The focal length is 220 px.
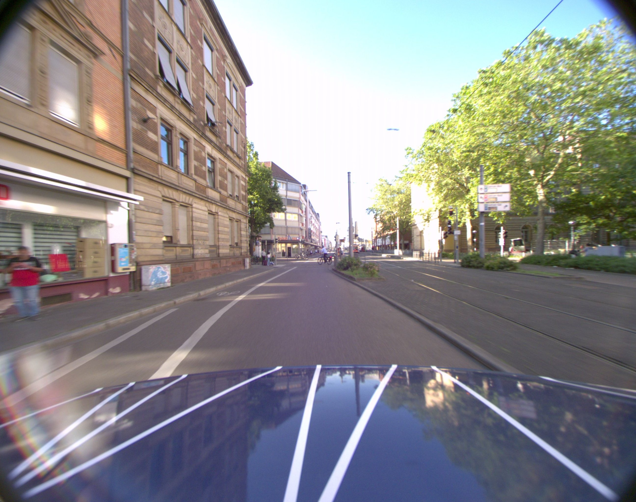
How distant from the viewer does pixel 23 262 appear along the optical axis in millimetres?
5107

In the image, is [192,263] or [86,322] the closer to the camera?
[86,322]

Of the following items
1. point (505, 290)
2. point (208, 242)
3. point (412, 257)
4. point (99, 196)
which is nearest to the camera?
point (99, 196)

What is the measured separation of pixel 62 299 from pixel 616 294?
52.8 ft

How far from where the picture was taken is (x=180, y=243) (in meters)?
11.7

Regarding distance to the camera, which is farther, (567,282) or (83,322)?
(567,282)

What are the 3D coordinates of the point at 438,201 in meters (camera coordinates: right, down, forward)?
(15.73, -6.83, 29.55)

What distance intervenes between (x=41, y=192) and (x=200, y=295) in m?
5.08

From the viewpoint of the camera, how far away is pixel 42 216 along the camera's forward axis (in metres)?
5.97

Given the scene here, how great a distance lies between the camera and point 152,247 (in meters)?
9.56

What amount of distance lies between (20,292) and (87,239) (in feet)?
10.2

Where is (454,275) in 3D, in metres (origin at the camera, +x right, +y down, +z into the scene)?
(6.53, 1.08, 10.80)

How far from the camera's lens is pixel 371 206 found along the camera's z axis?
56641 millimetres

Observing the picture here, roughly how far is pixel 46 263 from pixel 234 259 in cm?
1038

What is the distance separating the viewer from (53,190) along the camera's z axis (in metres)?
5.50

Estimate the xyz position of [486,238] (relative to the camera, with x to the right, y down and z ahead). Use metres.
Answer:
(26.61, -2.44, 35.55)

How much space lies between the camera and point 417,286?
8.28m

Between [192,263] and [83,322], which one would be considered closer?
[83,322]

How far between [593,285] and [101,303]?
1657 cm

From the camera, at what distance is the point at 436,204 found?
30529 mm

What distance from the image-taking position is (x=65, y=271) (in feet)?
22.3

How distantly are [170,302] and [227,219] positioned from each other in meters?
9.79

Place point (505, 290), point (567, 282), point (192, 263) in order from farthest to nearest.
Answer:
1. point (192, 263)
2. point (567, 282)
3. point (505, 290)
